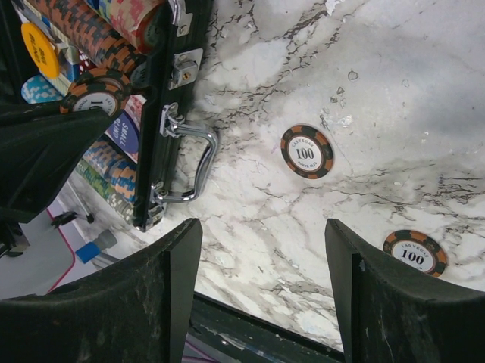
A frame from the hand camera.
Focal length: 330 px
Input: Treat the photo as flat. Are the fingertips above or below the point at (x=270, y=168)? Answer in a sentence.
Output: The fingertips appear below the point at (x=270, y=168) in the photo.
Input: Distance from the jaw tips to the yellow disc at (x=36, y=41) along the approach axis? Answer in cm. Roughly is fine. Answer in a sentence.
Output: Counting only the direction the gripper points, the yellow disc at (x=36, y=41) is ahead of the jaw tips by 20 cm.
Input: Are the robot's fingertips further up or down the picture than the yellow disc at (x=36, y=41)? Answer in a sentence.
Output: The robot's fingertips are further down in the picture.
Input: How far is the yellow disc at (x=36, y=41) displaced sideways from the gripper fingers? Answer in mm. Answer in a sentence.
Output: In the left-right direction, the yellow disc at (x=36, y=41) is displaced from the claw by 207 mm to the left.
